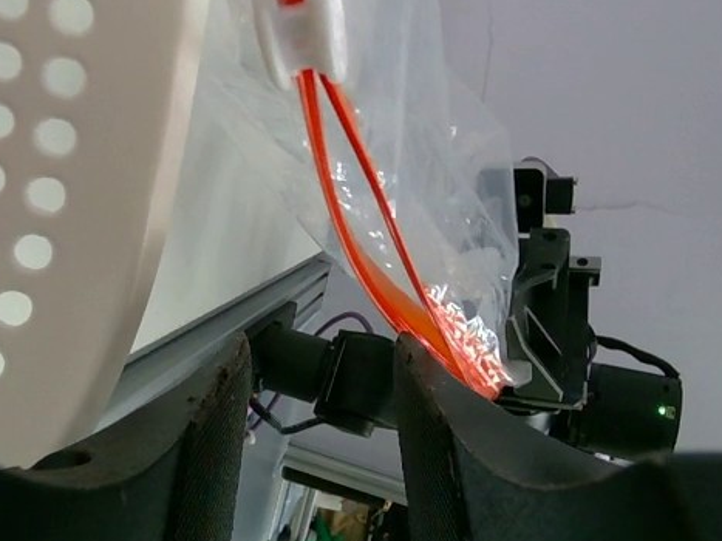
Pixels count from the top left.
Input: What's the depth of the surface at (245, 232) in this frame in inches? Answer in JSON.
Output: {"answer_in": 17.8}
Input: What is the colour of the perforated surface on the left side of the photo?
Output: The perforated surface is off-white or beige.
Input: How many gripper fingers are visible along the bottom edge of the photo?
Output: Two fingers.
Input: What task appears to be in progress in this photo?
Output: A robot appears to be handling a clear plastic bag with an orange strip, beside a perforated container.
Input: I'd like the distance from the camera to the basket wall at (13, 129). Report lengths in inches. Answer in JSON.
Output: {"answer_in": 4.4}
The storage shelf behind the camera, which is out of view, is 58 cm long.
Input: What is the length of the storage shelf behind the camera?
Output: The storage shelf behind the camera is 58 cm long.
